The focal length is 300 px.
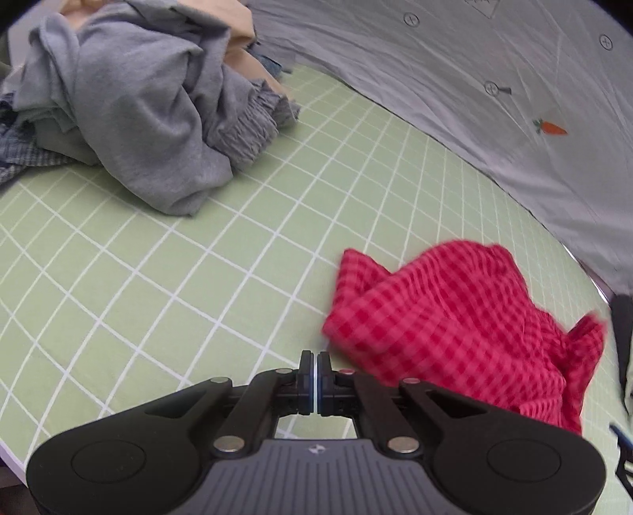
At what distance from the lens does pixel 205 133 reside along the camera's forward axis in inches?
8.46

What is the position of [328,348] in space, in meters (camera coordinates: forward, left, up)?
(0.214, -0.007, -0.049)

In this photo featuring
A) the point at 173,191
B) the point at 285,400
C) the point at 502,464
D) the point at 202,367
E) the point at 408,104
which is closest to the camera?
the point at 502,464

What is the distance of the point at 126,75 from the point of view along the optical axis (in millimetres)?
132

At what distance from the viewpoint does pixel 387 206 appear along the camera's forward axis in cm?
31.7

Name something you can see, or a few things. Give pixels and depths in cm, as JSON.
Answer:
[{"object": "green grid sheet", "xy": [197, 277], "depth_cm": 20.5}]

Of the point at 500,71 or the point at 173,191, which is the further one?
the point at 500,71

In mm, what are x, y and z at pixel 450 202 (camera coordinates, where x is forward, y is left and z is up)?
(376, -185, 113)

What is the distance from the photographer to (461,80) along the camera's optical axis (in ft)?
1.308

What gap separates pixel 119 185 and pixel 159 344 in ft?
0.520

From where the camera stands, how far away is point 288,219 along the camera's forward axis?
0.259m

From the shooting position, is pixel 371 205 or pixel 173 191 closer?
pixel 173 191

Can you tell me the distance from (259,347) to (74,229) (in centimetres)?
19.1

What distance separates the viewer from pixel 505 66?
331 mm

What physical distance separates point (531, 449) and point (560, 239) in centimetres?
71.4

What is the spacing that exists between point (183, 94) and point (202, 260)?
5.36 inches

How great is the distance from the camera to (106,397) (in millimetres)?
142

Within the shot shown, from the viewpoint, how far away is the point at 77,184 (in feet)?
0.651
